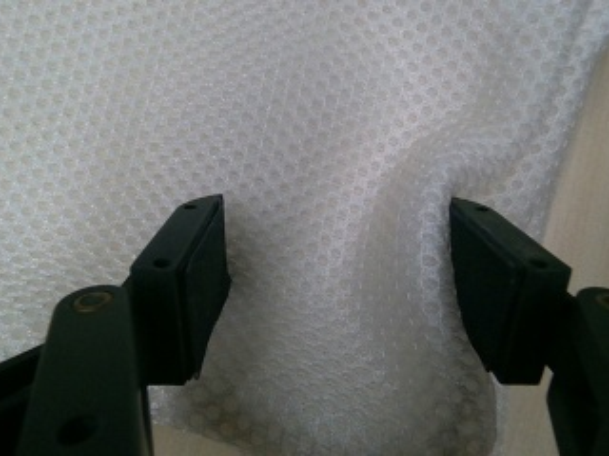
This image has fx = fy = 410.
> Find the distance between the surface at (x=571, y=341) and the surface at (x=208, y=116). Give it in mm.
112
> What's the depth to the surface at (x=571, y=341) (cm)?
6.9
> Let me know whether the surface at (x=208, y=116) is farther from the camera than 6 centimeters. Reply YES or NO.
YES
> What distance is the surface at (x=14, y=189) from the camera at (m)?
0.115
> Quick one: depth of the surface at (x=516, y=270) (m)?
0.072
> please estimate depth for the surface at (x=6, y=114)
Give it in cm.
13.2
